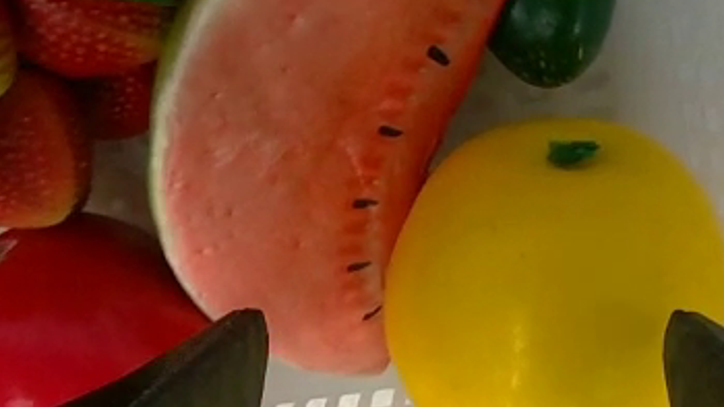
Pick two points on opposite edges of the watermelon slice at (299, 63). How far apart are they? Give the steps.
Actual size ≈ 6.1 cm
Edge pixels: (176, 23), (451, 114)
Apparent size = √((451 − 176)² + (114 − 23)²) = 290 px
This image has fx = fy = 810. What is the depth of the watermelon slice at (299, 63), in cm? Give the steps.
Distance from the camera = focal length × actual size / apparent size = 810 × 6.1 / 290 = 17.0 cm
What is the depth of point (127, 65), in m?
0.174
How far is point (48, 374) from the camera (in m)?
0.176
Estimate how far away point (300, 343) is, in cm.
21.4
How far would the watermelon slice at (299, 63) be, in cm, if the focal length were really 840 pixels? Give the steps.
Distance from the camera = focal length × actual size / apparent size = 840 × 6.1 / 290 = 17.7 cm
